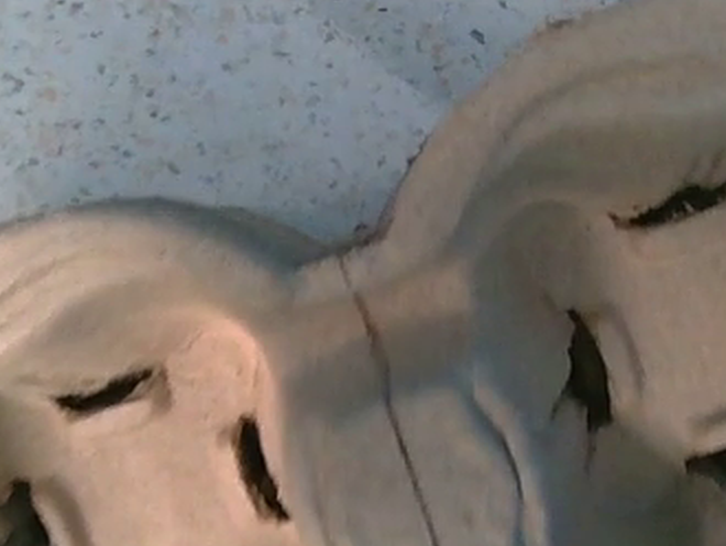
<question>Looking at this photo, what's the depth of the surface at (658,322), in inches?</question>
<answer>6.0 inches.</answer>
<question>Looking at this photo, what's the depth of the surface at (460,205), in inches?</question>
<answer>4.5 inches.</answer>
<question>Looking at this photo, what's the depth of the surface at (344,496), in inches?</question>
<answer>4.8 inches.</answer>
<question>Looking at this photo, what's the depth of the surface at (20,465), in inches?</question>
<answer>6.3 inches.</answer>
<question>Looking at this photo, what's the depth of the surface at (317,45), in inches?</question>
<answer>8.8 inches.</answer>
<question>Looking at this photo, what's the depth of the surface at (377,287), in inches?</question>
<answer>4.5 inches.</answer>
